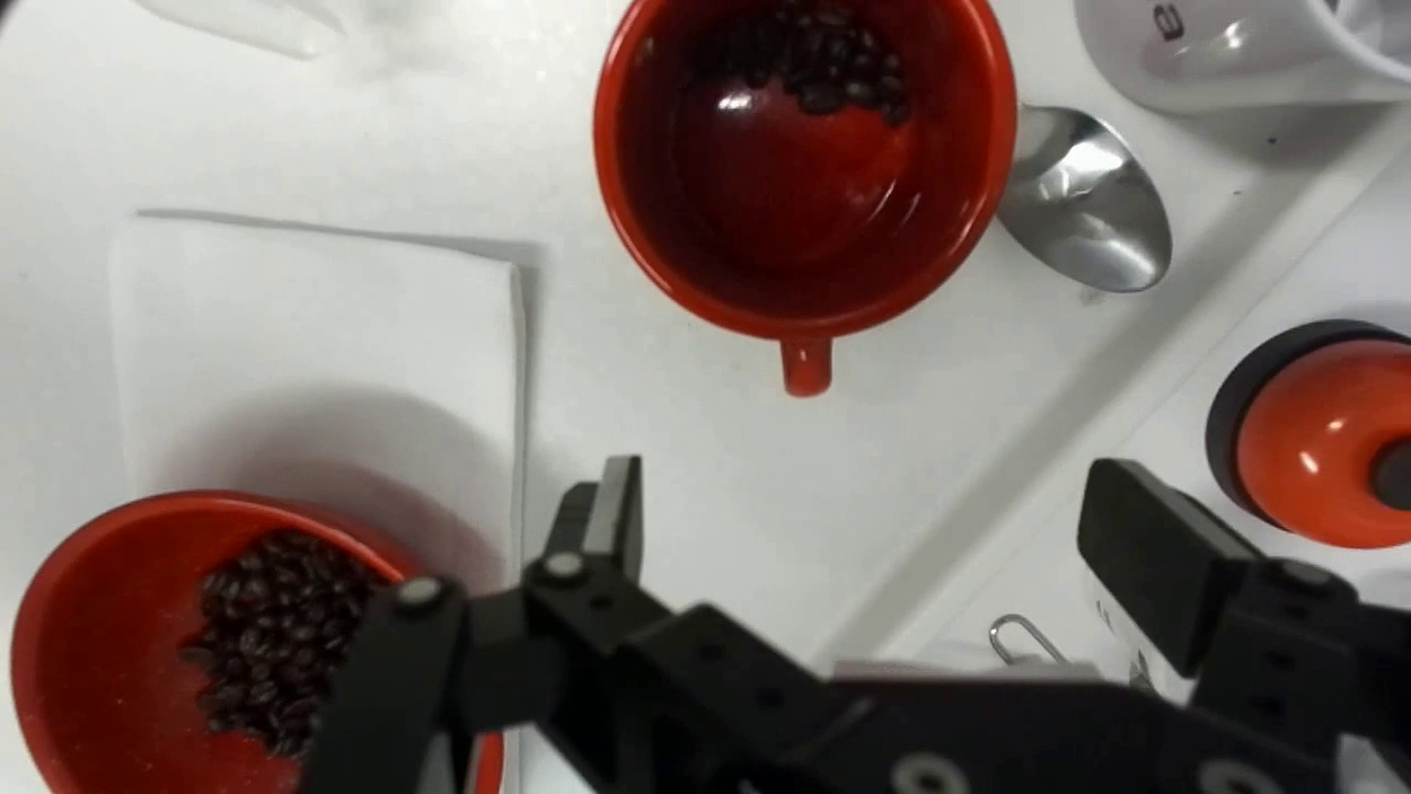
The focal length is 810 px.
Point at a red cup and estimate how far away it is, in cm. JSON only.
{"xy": [795, 208], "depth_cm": 24.8}
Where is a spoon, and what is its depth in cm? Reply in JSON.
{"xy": [1091, 208], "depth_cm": 23.4}
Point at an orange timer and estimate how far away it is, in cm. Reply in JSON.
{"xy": [1334, 441], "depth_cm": 21.8}
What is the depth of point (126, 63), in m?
0.262
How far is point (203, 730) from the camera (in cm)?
30.8
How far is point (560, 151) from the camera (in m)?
0.260
